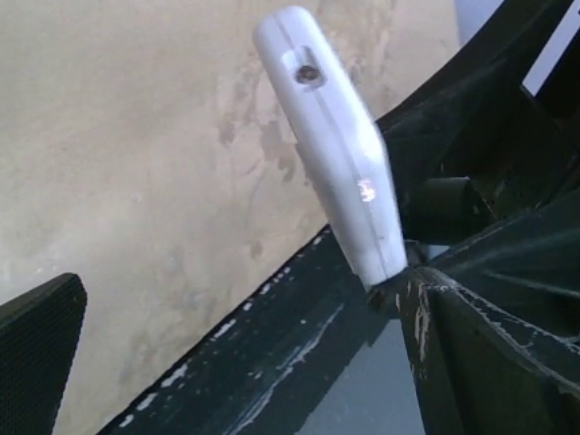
Could you estimate how far point (x=117, y=0) is from the camera, in centimetres?
Answer:
It's roughly 28.0 cm from the lens.
Need depth of point (x=39, y=11) from the camera. Answer in centimetres.
Answer:
I'd estimate 24.6 cm.
Do you think point (x=15, y=337) or the remote at pixel (x=333, y=144) is closer to the camera?
Answer:
Point (x=15, y=337) is closest.
